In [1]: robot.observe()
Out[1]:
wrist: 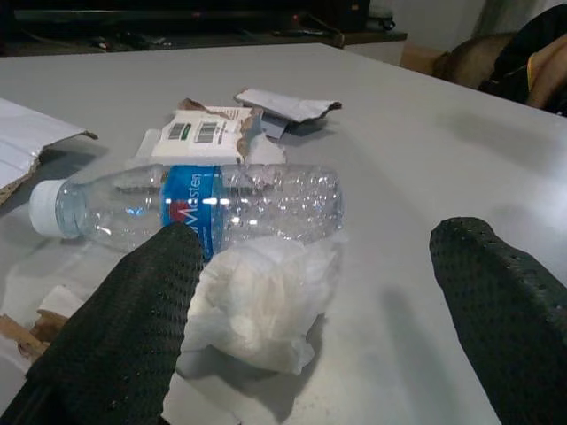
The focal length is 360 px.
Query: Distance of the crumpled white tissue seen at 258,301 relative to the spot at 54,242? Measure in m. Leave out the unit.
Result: 0.129
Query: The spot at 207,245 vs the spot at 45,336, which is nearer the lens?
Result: spot at 45,336
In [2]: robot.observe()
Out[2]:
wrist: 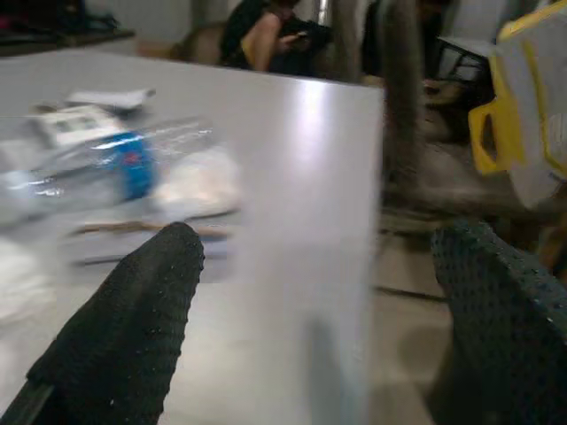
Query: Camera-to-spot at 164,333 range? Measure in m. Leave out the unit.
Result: 0.073
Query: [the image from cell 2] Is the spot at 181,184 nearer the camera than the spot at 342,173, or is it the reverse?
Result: spot at 181,184
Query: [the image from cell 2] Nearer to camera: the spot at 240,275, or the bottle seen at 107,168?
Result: spot at 240,275
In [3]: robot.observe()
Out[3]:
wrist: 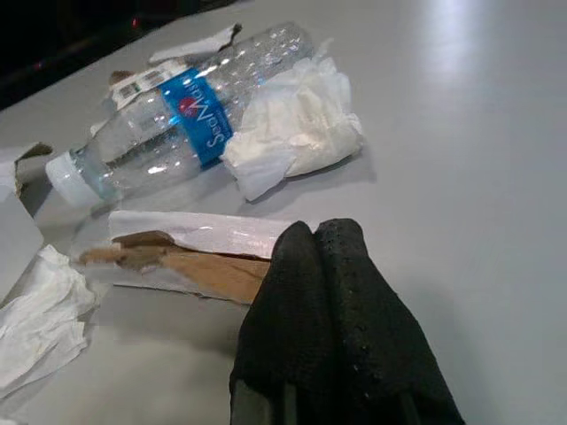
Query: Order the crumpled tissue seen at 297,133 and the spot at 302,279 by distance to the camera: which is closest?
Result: spot at 302,279
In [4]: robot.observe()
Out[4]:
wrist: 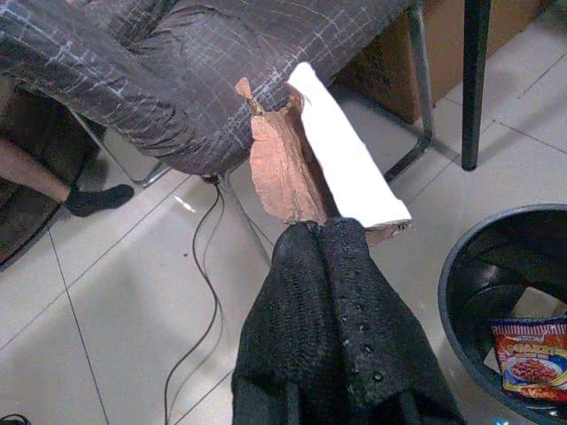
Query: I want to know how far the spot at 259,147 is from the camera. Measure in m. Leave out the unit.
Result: 0.138
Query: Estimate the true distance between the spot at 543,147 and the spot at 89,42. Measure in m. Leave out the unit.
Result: 0.804
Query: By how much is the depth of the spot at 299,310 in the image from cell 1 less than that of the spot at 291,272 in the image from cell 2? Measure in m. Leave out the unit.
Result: 0.089
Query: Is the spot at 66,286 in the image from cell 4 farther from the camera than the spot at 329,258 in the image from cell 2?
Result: Yes.
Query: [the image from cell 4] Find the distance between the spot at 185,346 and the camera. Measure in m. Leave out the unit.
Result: 0.800
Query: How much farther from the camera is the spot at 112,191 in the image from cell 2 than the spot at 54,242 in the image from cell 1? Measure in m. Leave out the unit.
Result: 0.086
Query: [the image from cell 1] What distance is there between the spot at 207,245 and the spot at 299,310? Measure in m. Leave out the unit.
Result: 0.060
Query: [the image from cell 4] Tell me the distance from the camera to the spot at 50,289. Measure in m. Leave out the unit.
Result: 1.042
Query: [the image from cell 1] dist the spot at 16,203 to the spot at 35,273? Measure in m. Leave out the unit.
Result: 0.075
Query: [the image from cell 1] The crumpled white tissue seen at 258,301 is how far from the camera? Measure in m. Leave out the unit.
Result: 0.148
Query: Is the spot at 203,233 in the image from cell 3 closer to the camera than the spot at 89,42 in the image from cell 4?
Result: Yes.
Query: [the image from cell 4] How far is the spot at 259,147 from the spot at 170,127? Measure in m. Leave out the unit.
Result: 0.347
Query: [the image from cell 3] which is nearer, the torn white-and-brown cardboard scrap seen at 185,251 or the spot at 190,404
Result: spot at 190,404
